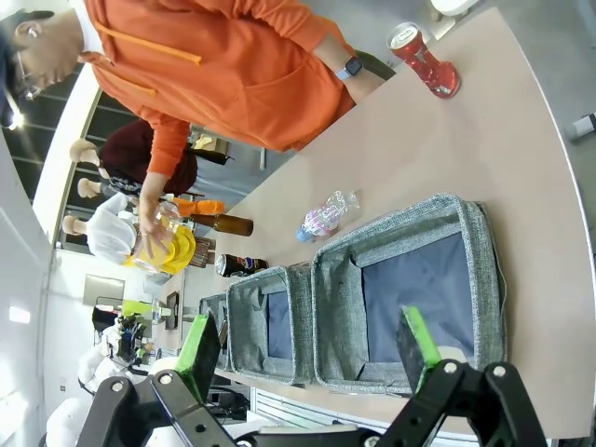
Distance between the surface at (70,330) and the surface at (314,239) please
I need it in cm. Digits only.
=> 580.0
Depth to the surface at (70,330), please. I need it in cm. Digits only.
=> 463.8
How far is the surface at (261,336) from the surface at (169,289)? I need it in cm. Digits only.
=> 216.7
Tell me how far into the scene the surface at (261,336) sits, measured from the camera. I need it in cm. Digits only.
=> 81.0
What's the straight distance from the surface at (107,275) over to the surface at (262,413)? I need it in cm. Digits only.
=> 550.7
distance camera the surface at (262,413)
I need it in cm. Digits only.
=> 104.6
